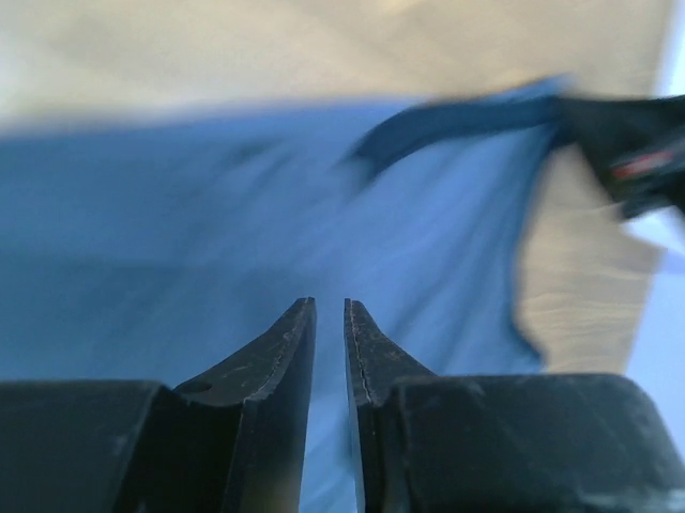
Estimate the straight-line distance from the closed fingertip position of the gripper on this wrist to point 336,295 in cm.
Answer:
8.9

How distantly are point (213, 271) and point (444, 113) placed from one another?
0.556 feet

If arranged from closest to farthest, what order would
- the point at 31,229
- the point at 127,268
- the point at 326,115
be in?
1. the point at 31,229
2. the point at 127,268
3. the point at 326,115

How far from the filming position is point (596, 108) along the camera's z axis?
29.8cm

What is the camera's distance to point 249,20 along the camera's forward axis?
17.6cm

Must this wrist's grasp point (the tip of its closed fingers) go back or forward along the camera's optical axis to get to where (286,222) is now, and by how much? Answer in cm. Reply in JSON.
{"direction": "forward", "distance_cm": 5.9}

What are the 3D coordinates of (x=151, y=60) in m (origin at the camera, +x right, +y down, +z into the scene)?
(-0.074, -0.077, 0.158)

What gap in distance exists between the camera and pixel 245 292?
0.666 ft

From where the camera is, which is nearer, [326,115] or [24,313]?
[24,313]

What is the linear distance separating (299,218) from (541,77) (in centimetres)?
23.0

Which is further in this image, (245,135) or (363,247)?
(363,247)

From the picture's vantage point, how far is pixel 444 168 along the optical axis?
270 mm

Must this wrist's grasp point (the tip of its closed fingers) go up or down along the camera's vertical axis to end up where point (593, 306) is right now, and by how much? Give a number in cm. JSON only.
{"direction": "down", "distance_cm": 3.3}

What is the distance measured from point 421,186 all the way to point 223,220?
5.04 inches

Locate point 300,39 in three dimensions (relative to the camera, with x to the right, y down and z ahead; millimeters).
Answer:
(-21, -103, 192)

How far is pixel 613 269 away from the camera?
480 millimetres

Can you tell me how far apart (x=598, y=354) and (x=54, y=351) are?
21.96 inches

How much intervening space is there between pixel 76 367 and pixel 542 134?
341 millimetres

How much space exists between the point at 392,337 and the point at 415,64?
0.167 meters

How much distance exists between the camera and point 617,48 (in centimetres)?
37.2

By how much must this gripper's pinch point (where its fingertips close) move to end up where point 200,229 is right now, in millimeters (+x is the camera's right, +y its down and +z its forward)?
(-58, -31, 34)

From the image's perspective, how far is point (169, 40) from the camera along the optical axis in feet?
0.525

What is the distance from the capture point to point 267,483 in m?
0.067

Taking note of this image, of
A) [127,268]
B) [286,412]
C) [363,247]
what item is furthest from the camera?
[363,247]

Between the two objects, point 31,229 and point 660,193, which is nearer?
point 31,229

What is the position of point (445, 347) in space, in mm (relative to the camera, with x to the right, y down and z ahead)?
(75, 64, 315)

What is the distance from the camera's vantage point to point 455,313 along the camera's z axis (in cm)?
31.3
